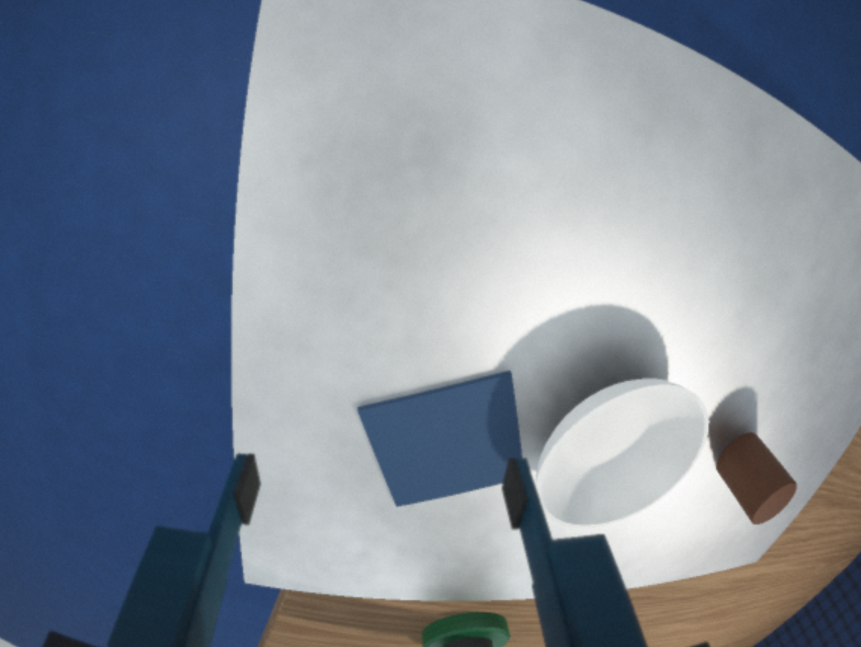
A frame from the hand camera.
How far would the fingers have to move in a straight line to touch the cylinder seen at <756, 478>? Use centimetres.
31.3 centimeters
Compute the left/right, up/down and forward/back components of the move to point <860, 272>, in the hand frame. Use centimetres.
36.7 centimeters to the right / 2.5 centimeters up / 12.5 centimeters forward
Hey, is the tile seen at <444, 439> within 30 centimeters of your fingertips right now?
Yes
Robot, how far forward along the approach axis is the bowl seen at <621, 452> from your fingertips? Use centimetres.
11.8 centimeters
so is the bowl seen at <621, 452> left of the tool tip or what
No
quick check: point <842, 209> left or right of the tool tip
Right
